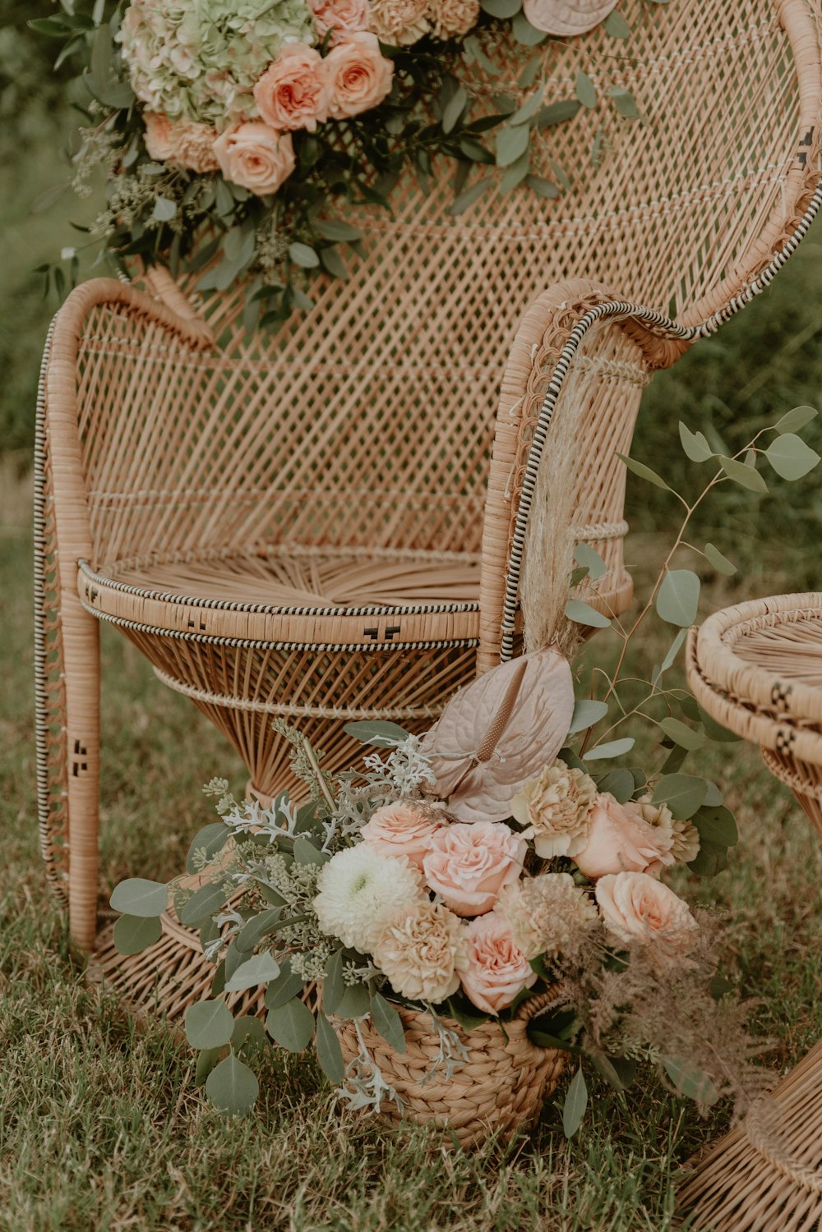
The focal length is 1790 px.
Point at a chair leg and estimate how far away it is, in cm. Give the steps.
Position in the image: (81, 766)
Opposite edges: (74, 594), (84, 949)
Span in the image = √((84 − 74)² + (949 − 594)²) = 355 px
Physical span ≈ 40.0 cm
Depth = focal length × physical span ÷ span in the image = 1790 × 40.0 ÷ 355 = 201.7 cm
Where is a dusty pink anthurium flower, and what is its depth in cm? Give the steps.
Position in the image: (501, 733)
Opposite edges: (449, 808), (561, 655)
Span in the image = √((561 − 449)² + (808 − 655)²) = 190 px
Physical span ≈ 17.9 cm
Depth = focal length × physical span ÷ span in the image = 1790 × 17.9 ÷ 190 = 168.6 cm
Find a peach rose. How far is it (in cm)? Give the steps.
Position in the image: (646, 913)
Opposite edges: (597, 882), (694, 944)
Span in the image = √((694 − 597)² + (944 − 882)²) = 115 px
Physical span ≈ 10.1 cm
Depth = focal length × physical span ÷ span in the image = 1790 × 10.1 ÷ 115 = 157.2 cm
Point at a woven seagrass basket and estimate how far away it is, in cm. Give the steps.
Position in the image: (474, 1083)
Opposite edges: (347, 1064), (558, 1076)
Span in the image = √((558 − 347)² + (1076 − 1064)²) = 211 px
Physical span ≈ 19.3 cm
Depth = focal length × physical span ÷ span in the image = 1790 × 19.3 ÷ 211 = 163.7 cm
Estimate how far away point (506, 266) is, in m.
2.287
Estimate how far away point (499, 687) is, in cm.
168.7
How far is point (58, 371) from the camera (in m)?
1.974
